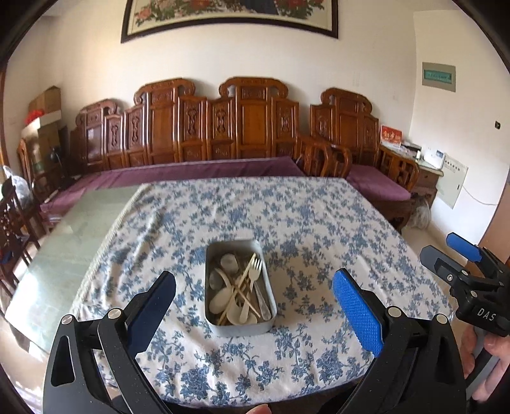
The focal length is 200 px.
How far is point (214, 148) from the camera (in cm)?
139.1
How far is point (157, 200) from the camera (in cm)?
68.8
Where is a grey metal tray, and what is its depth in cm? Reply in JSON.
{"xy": [238, 328], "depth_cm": 28.3}
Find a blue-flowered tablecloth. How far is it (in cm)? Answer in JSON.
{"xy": [319, 229], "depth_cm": 57.7}
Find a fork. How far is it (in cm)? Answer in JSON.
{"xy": [255, 271], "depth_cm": 42.2}
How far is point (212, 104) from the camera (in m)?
1.272
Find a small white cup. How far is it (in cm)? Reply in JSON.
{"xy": [230, 262], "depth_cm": 43.9}
